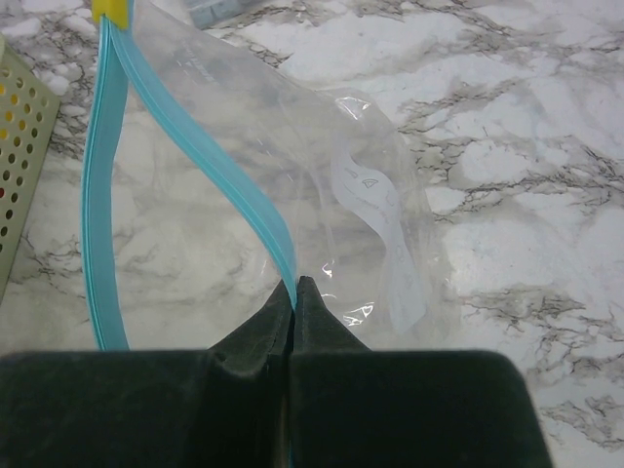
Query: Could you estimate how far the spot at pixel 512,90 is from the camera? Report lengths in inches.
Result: 14.8in
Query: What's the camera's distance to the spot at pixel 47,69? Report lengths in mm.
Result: 367mm
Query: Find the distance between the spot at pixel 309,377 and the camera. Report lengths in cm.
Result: 3.3cm
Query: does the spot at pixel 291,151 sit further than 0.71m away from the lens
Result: no
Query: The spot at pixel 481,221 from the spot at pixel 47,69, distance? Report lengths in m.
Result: 0.440m
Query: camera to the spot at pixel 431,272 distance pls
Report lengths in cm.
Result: 34.4cm
